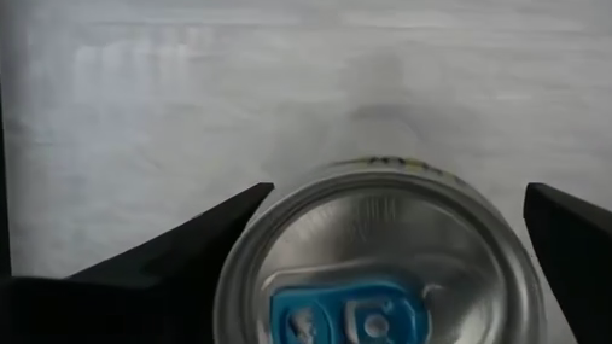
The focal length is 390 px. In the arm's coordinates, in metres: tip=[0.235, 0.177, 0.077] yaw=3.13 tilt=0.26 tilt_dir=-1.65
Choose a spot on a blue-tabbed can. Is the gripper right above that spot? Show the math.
Blue-tabbed can: pixel (379, 270)
Going straight down, the gripper lands at: (396, 198)
Gap right in the picture ≈ -0.007 m
Gap up in the picture ≈ -0.002 m
Picture right, in the arm's axes = (cos(yaw), sin(yaw)) = (cos(3.13), sin(3.13)) = (-1.000, 0.012)
Picture up, in the arm's axes = (-sin(yaw), cos(yaw)) = (-0.012, -1.000)
Move = gap right · picture right + gap up · picture up = -0.007 · (-1.000, 0.012) + (-0.002) · (-0.012, -1.000) = (0.007, 0.002) m
New position = tip + move = (0.235, 0.177) + (0.007, 0.002) = (0.242, 0.179) m
Length of the move = √(0.007² + 0.002²) = 0.007 m
Lined up (within 0.02 m)? 0.007 < 0.02, so yes
